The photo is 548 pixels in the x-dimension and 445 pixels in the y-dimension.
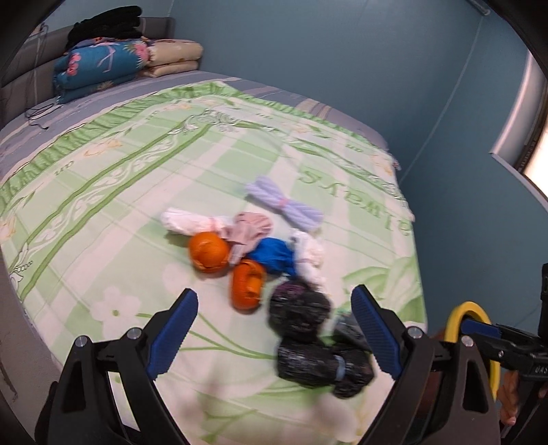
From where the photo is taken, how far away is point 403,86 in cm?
104.5

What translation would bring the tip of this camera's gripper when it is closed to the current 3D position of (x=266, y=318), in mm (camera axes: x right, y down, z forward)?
(-9, 72, 115)

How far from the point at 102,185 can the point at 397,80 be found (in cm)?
176.3

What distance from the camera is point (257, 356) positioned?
21.0 centimetres

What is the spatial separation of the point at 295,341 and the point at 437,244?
94.7cm

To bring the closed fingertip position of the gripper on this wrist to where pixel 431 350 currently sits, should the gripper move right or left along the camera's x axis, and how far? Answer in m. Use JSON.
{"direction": "right", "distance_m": 0.061}

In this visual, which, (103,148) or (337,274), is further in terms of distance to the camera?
(103,148)

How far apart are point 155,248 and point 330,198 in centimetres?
37.0

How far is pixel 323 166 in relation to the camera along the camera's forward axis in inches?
21.60

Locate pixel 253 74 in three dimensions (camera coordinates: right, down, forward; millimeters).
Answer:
(-173, -1333, 1400)

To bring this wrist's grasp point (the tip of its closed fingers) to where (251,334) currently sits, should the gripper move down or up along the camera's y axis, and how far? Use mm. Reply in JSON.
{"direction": "down", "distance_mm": 84}

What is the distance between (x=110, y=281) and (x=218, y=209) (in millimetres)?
213

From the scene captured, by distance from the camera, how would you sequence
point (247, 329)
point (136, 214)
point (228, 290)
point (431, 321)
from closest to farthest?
1. point (247, 329)
2. point (228, 290)
3. point (136, 214)
4. point (431, 321)

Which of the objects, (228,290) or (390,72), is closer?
(228,290)

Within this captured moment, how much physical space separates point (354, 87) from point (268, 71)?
698mm

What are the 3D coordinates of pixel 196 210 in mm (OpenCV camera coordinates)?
(-131, -37, 337)

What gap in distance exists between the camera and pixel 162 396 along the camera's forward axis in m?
0.143

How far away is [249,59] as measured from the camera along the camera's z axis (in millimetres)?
1312

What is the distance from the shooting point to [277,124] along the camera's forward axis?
0.691 meters

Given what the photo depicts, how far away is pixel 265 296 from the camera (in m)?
0.268

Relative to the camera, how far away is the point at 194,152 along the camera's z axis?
456 mm

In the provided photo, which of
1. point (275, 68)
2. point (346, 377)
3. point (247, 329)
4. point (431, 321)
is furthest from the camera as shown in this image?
point (275, 68)

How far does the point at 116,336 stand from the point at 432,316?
3.097ft

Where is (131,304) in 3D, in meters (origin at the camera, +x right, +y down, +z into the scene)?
(-0.172, 0.086, 0.201)

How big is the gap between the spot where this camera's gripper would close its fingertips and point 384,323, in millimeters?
72

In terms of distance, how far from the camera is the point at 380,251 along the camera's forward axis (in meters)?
0.393

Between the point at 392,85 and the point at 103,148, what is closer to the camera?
the point at 103,148
